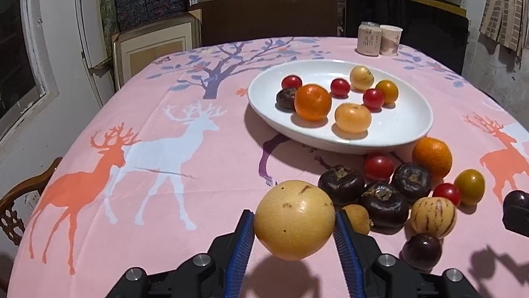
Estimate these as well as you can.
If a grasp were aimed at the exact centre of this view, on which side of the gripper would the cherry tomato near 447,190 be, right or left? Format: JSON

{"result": "right"}

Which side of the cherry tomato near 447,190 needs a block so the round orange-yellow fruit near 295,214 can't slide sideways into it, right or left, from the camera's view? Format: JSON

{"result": "left"}

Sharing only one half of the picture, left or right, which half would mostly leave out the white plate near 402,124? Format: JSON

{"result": "left"}

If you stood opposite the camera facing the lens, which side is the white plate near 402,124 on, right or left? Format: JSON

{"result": "left"}

